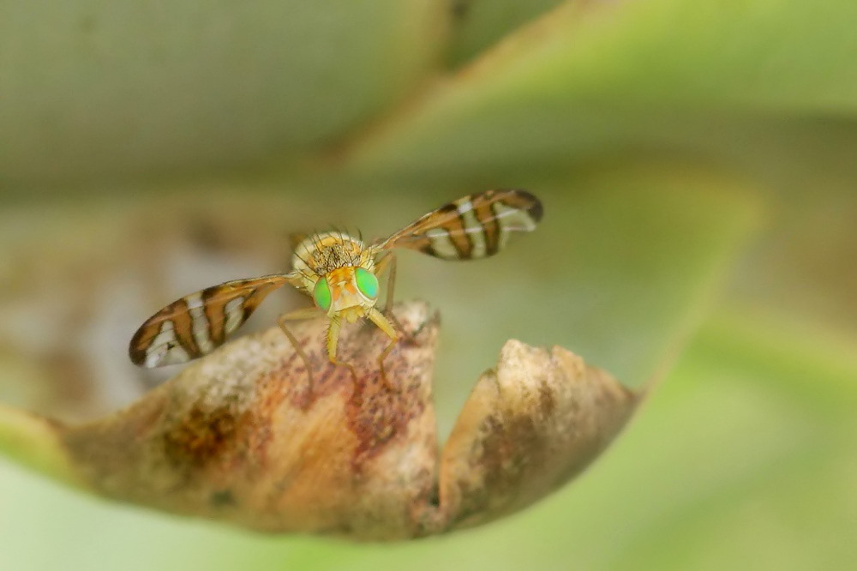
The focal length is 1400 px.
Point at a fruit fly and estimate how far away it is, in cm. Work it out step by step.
Pixel: (334, 279)
Opposite edges: (128, 354), (540, 207)
Size in the image = √((540 - 128)² + (354 - 207)²) = 437 px
True size ≈ 1.1 cm
Distance = focal length × true size / size in the image = 1400 × 1.1 / 437 = 3.5 cm
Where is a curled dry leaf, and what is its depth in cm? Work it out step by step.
Pixel: (350, 435)
Opposite edges: (68, 448), (629, 414)
Size in the image = √((629 - 68)² + (448 - 414)²) = 562 px
True size ≈ 1.2 cm
Distance = focal length × true size / size in the image = 1400 × 1.2 / 562 = 3.0 cm
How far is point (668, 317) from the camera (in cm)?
3.4
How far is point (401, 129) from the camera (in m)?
0.036
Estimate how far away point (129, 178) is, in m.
0.037
